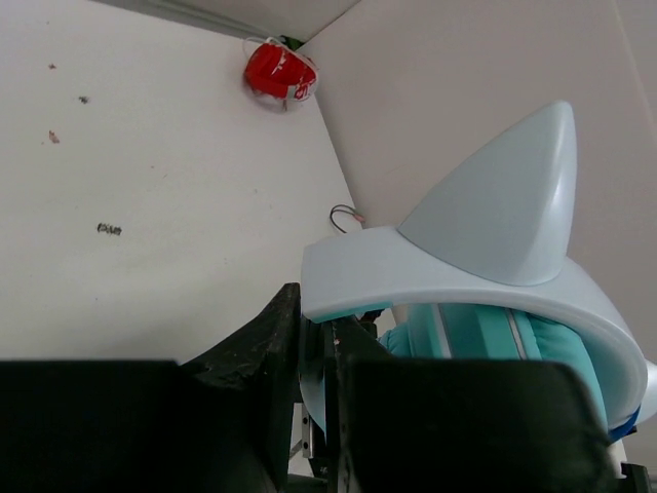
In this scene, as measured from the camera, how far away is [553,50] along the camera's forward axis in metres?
0.66

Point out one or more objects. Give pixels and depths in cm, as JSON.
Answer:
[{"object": "headband", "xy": [452, 269], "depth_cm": 10.8}]

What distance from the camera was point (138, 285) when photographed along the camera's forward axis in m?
0.49

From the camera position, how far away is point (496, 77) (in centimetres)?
71.7

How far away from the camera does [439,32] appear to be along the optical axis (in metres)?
0.76

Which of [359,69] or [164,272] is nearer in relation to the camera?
[164,272]

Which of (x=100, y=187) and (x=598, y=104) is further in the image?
(x=598, y=104)

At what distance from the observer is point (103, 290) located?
0.46 meters

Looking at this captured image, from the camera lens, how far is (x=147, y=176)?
0.54 m

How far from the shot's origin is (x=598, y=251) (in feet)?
2.24

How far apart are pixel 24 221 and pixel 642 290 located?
2.877 feet

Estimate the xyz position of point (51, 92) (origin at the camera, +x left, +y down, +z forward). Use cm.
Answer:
(32.6, -18.5, 46.9)

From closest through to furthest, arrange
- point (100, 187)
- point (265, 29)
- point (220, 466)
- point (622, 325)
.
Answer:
1. point (220, 466)
2. point (622, 325)
3. point (100, 187)
4. point (265, 29)

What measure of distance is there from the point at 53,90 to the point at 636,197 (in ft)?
2.76

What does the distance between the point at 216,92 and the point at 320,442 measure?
57.5 centimetres

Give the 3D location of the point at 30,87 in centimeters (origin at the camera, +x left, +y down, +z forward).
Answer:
(33.9, -18.4, 45.3)

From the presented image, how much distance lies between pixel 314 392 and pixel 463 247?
66 mm

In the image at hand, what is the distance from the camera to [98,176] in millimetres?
487
